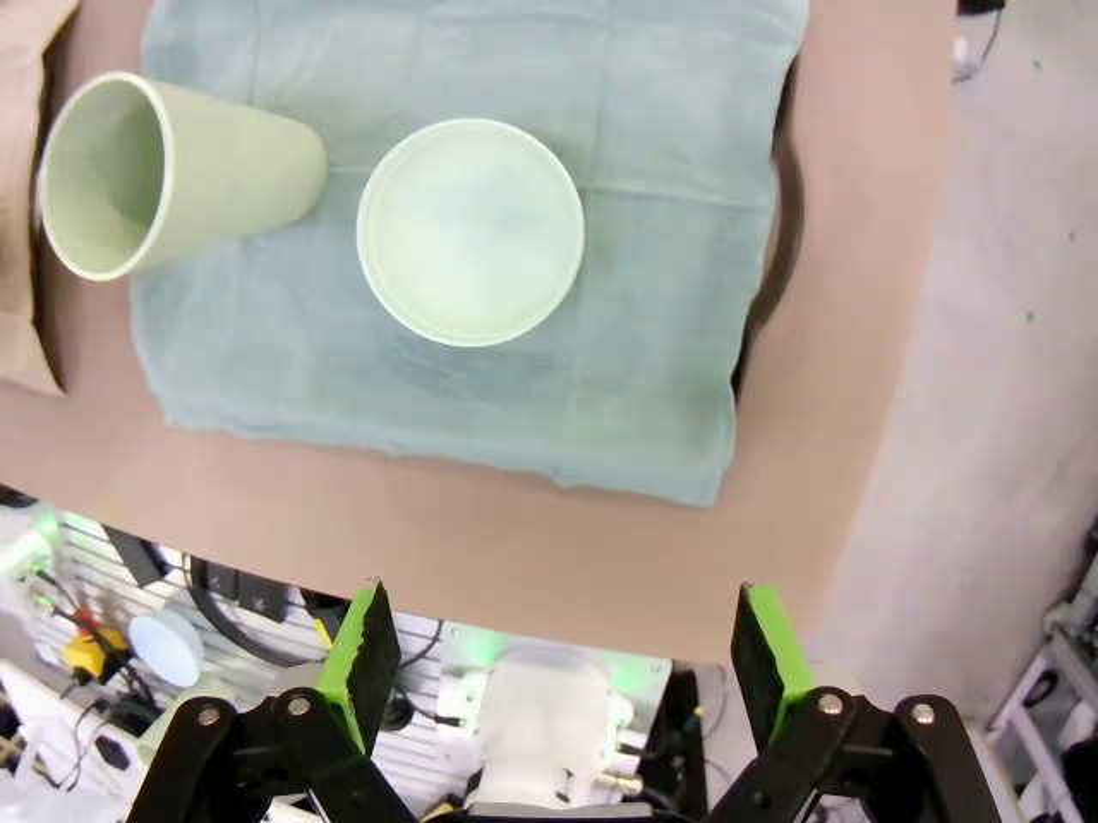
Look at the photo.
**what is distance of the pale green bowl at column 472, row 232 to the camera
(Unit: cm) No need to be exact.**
About 32 cm.

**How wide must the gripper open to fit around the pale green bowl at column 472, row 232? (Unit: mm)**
About 117 mm.

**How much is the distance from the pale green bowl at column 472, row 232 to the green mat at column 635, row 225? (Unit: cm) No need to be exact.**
About 9 cm.

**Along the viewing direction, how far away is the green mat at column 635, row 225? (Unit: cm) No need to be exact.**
About 33 cm.

